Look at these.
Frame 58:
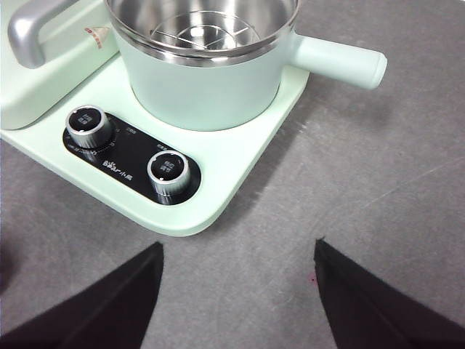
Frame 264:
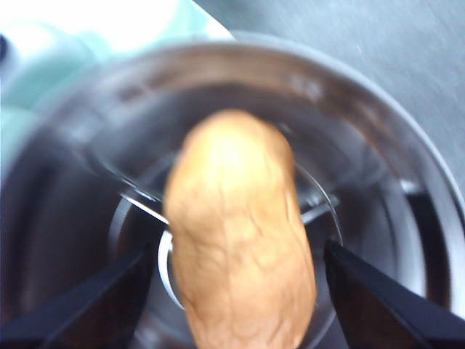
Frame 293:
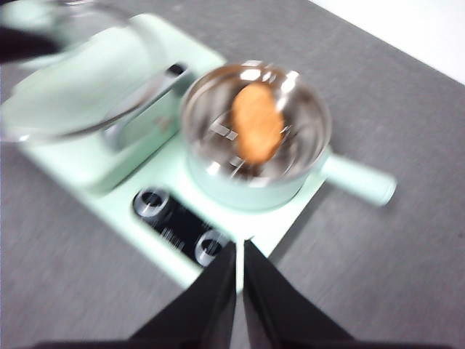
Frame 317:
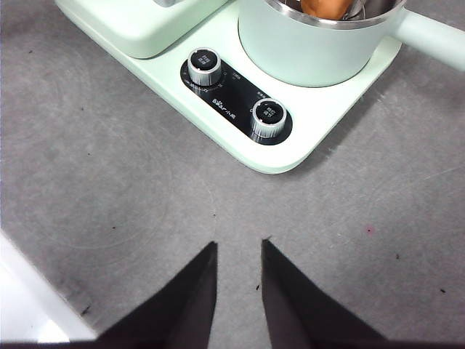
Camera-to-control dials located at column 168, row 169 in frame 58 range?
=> 10 inches.
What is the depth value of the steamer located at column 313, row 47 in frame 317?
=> 12 inches.
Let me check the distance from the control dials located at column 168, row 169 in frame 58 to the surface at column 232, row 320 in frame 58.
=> 5 inches.
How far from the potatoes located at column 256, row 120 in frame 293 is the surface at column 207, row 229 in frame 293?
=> 5 inches.
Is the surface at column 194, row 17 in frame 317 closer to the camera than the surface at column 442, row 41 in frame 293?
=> Yes.
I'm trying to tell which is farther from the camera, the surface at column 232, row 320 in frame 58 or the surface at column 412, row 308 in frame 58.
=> The surface at column 232, row 320 in frame 58.
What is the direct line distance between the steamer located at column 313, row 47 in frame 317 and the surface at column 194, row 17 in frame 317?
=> 5 inches.
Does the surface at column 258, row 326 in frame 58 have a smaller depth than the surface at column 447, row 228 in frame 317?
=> Yes.
